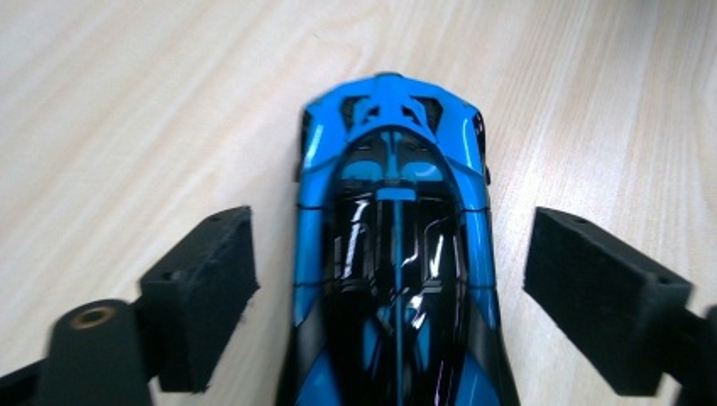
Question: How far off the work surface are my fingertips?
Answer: About 27 mm

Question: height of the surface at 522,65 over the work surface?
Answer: About 0 mm

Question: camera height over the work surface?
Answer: About 136 mm

